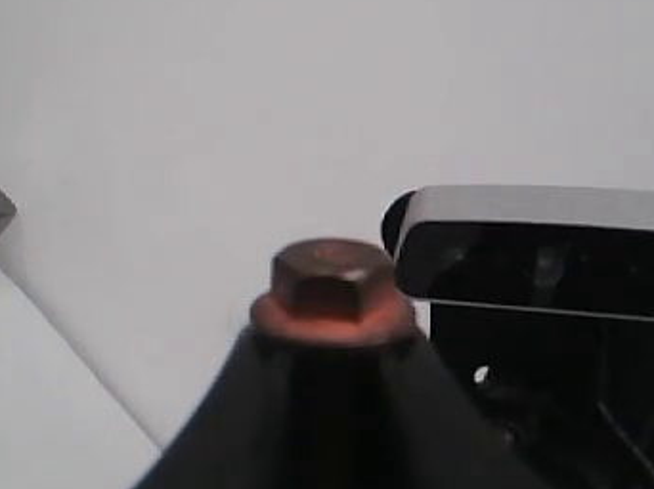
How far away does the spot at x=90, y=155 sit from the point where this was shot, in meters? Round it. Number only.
0.93

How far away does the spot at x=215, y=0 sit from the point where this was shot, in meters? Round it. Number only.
0.88

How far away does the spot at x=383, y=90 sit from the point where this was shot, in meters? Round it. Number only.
0.83

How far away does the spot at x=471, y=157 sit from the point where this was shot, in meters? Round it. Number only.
0.81

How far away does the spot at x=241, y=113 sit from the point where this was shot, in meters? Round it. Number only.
0.87

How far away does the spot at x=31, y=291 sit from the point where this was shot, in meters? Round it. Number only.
0.95

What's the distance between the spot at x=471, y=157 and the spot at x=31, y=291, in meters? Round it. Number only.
0.46

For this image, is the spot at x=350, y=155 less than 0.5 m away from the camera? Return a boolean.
false

